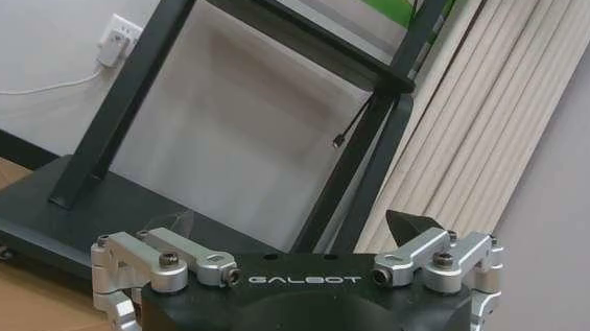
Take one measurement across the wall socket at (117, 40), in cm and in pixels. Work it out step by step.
Physical span: about 12.2 cm
Edges: (105, 66), (127, 21)
Span in the image = sqrt((127 - 105)^2 + (66 - 21)^2) = 50 px
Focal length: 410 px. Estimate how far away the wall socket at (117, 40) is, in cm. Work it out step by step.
Distance = focal length * physical span / span in the image = 410 * 12.2 / 50 = 100.0 cm
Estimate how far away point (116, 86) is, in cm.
73.1
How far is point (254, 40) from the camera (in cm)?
104.0
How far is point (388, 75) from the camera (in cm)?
79.2
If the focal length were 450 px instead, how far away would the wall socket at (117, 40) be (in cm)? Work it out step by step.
Distance = focal length * physical span / span in the image = 450 * 12.2 / 50 = 109.8 cm
